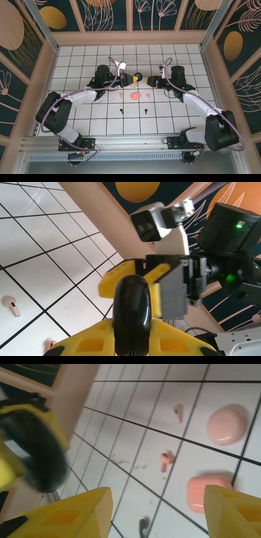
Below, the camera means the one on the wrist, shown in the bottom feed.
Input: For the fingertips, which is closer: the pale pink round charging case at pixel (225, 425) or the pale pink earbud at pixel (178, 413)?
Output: The pale pink round charging case
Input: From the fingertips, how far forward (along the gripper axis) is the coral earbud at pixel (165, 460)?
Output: Around 7.3 in
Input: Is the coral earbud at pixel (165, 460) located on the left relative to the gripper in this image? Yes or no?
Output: No
